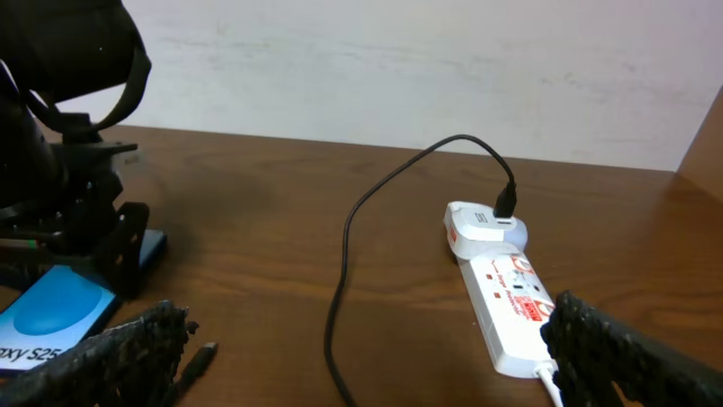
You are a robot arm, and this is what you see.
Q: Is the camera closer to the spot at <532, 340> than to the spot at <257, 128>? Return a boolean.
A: true
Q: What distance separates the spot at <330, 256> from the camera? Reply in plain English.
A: In camera coordinates, the spot at <330, 256> has a depth of 364 mm.
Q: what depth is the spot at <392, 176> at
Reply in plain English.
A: Looking through the camera, the spot at <392, 176> is about 503 mm away.
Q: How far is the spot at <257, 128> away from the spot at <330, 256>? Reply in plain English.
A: In the real scene, the spot at <257, 128> and the spot at <330, 256> are separated by 319 mm, point to point.
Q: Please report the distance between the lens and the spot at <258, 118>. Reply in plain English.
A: The distance from the camera to the spot at <258, 118> is 585 mm.
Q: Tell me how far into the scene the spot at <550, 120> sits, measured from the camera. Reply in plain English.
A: The spot at <550, 120> appears at a camera distance of 574 mm.
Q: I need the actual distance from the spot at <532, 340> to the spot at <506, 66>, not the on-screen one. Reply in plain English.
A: Going straight from the spot at <532, 340> to the spot at <506, 66> covers 412 mm.
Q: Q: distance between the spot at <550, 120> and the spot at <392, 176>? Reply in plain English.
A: In the real scene, the spot at <550, 120> and the spot at <392, 176> are separated by 282 mm, point to point.
